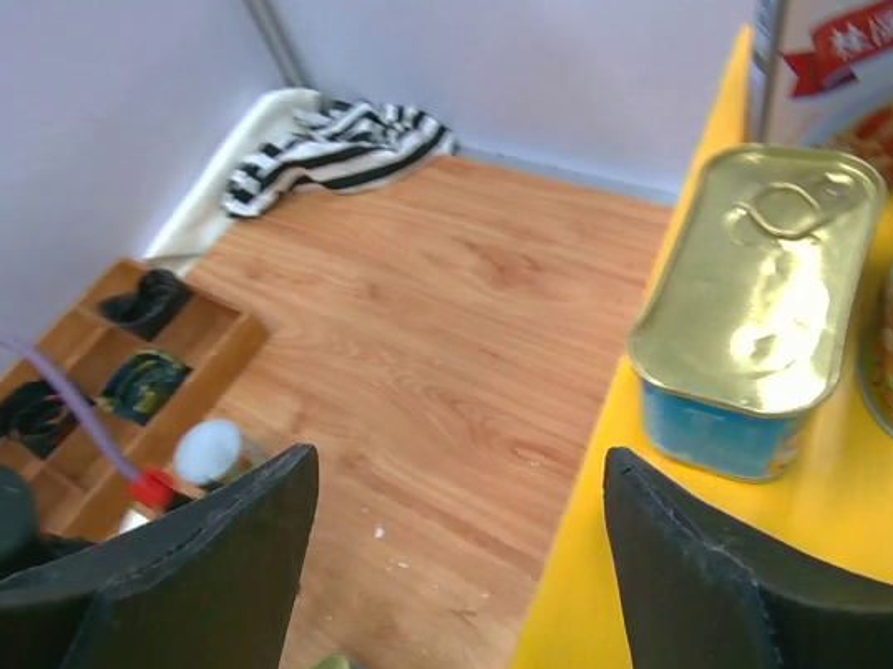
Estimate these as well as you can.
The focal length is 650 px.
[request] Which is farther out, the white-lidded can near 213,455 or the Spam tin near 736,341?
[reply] white-lidded can
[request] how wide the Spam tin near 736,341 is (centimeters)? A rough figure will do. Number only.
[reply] 5
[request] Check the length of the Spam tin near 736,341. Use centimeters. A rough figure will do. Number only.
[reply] 11
